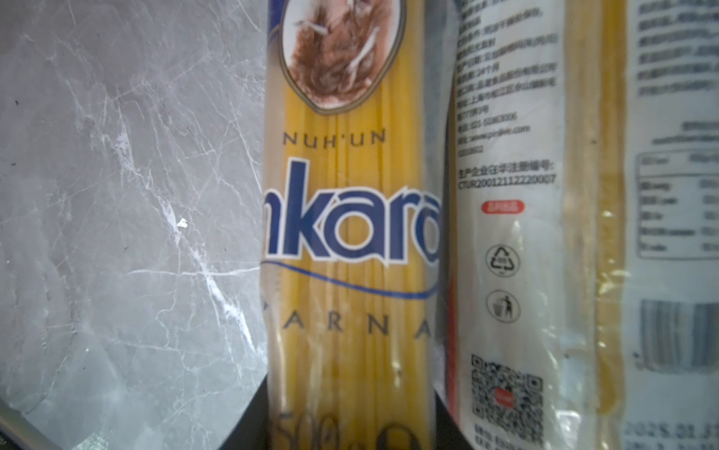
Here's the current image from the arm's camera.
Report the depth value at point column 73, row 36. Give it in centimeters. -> ~17.9 centimeters.
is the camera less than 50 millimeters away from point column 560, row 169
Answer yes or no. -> No.
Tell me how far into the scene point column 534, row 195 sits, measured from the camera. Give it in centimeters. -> ~8.4 centimeters.
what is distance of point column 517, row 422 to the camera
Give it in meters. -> ~0.088 meters.
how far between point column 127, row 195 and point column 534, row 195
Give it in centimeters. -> ~23.0 centimeters.
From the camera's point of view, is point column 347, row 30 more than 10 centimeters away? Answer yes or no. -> No.
